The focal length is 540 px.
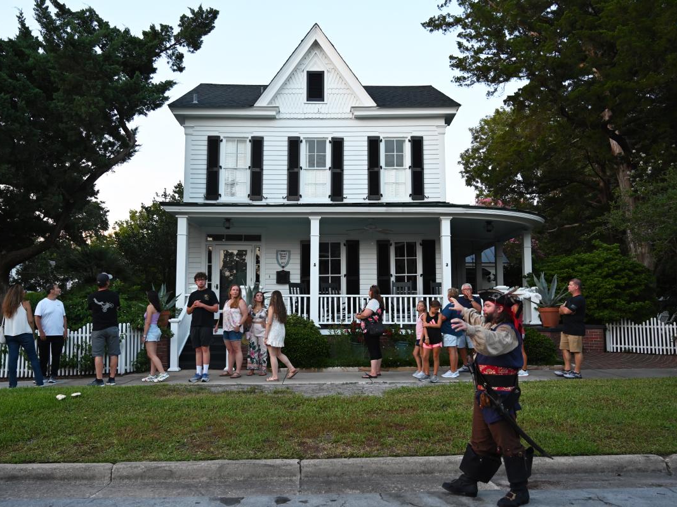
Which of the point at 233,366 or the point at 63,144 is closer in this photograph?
the point at 233,366

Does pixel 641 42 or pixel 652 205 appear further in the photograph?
pixel 641 42

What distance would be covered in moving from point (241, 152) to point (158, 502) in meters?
13.0

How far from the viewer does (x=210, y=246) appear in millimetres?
16239

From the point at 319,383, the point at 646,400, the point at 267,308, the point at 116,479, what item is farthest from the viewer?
the point at 267,308

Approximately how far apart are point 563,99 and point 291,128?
8936mm

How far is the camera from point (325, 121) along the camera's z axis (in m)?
16.6

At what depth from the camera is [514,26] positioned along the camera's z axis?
65.1 ft

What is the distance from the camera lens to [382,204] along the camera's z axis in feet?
46.1

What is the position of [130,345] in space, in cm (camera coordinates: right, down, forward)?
(-438, 194, 1137)

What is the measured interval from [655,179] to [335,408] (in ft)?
51.7

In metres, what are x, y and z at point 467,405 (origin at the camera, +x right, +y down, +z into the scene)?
(1.74, 2.05, 7.33)

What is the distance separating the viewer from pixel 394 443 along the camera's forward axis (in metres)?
5.76

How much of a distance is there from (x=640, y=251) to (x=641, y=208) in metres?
4.90

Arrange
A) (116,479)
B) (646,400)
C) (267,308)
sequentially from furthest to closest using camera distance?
(267,308) → (646,400) → (116,479)

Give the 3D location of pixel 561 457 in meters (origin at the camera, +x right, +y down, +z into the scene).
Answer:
(2.22, 2.03, 5.44)

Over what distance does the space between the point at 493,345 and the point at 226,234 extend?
12.9m

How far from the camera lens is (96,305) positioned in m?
9.03

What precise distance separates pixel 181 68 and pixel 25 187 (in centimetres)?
562

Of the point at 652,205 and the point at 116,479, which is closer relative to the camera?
the point at 116,479

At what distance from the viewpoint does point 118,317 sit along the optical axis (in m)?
11.5

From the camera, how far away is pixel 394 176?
645 inches

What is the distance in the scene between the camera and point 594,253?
15.0 metres
